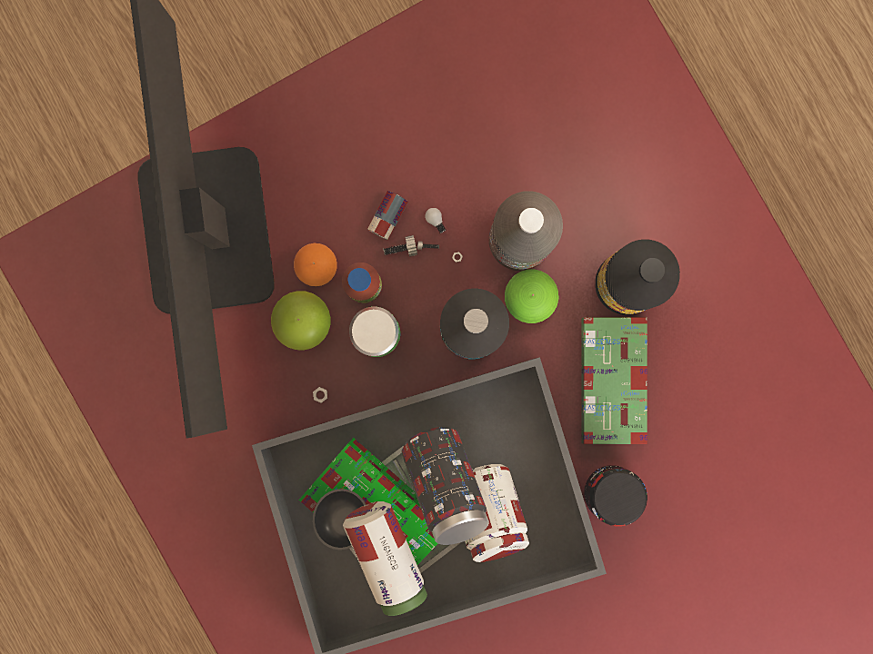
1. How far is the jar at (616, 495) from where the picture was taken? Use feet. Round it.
~8 feet
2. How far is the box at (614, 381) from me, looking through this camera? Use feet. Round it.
~8 feet
